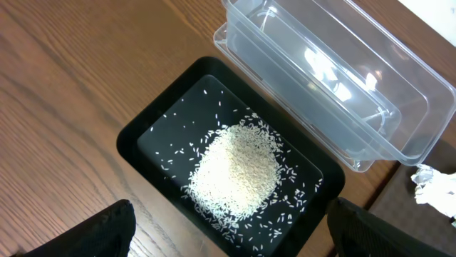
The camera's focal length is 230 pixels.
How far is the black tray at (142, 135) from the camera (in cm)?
32.2
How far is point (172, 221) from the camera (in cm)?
31.4
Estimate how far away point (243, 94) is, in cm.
36.1
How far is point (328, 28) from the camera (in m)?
0.36
